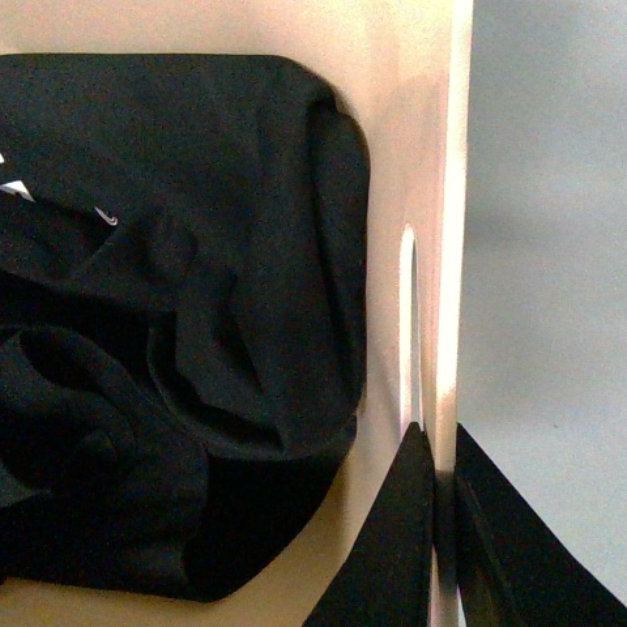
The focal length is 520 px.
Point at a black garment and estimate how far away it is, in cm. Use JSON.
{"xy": [162, 312], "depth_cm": 23.3}
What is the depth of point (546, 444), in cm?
33.9
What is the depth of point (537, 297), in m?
0.326
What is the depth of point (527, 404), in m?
0.334
